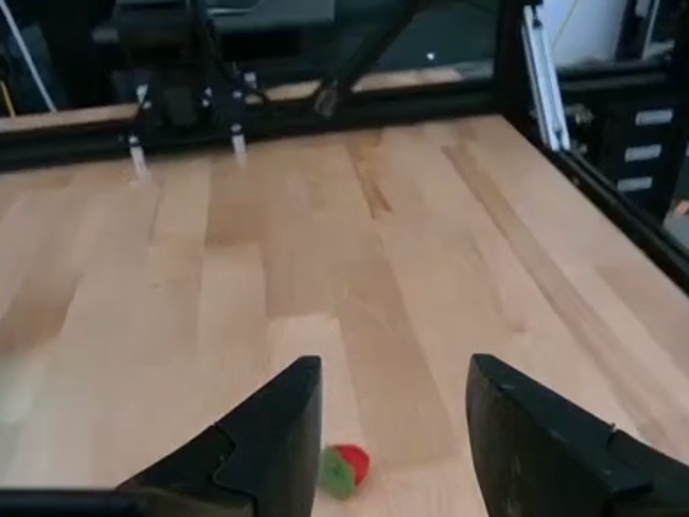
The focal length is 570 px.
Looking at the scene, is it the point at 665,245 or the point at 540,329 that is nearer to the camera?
the point at 540,329

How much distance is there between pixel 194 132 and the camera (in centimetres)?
61.3

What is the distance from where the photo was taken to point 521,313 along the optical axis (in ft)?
1.226

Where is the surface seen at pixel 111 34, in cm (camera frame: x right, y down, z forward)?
(-34.8, -33.4, 86.4)

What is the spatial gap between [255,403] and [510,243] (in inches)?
15.30

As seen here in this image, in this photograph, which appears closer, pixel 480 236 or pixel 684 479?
pixel 684 479

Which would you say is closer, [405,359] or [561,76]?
[405,359]

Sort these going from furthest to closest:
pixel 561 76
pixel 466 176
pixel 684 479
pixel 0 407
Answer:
1. pixel 561 76
2. pixel 466 176
3. pixel 0 407
4. pixel 684 479

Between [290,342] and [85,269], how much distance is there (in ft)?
0.640

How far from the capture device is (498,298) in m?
0.388

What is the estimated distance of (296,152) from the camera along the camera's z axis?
0.609 meters

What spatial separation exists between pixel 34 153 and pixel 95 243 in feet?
0.678

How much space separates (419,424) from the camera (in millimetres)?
302

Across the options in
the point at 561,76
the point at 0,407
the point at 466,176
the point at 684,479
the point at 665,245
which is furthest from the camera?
the point at 561,76

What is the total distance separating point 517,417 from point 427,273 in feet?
1.111

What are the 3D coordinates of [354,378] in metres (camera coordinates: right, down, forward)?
(0.006, 0.071, 0.334)

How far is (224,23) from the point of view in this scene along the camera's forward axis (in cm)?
84.3

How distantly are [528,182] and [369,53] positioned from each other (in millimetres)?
217

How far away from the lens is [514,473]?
81mm

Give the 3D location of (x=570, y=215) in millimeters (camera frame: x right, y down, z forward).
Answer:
(187, -35, 473)

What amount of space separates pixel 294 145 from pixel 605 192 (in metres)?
0.315

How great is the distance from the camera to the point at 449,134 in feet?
2.037

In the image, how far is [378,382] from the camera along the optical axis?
1.083 ft
